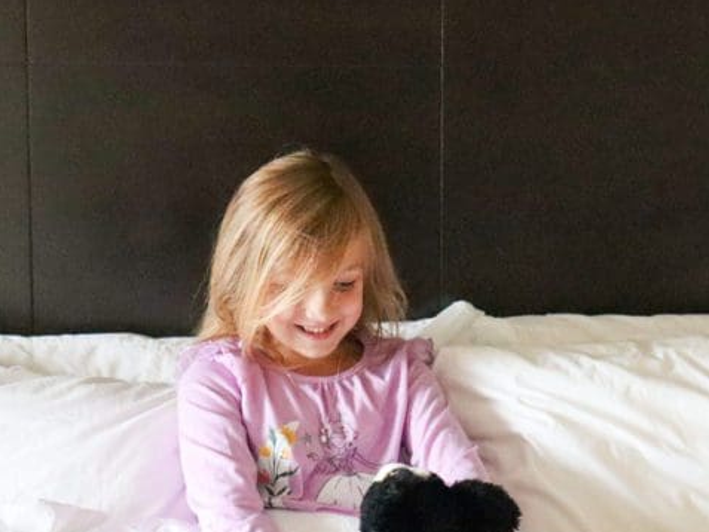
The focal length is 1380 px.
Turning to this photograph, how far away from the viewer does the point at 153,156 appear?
2.11 m

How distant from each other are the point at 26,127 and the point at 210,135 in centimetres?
27

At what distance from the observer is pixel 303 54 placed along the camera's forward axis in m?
2.11

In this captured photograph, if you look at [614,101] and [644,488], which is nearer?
[644,488]

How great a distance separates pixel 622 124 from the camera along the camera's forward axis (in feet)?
7.01

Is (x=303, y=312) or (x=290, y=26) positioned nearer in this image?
(x=303, y=312)

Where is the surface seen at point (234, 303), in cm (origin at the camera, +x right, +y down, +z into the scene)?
(-16, 5, 183)

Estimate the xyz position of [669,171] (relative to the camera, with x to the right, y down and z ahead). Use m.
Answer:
(0.49, -0.15, 2.14)

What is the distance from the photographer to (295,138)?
2.11 meters

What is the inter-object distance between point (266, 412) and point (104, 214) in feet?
1.64

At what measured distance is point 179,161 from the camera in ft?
6.91

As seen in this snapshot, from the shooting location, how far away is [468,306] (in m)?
2.05

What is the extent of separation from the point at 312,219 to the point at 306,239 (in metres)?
0.03

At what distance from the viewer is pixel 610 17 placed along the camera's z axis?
213cm

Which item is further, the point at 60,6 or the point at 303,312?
the point at 60,6

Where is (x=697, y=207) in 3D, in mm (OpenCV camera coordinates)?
(540, -93, 2148)

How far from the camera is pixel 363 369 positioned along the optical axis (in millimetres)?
1842

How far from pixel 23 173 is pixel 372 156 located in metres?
0.52

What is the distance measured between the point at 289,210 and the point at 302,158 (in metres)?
0.11

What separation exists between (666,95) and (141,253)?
0.84 m

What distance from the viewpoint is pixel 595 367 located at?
187 centimetres
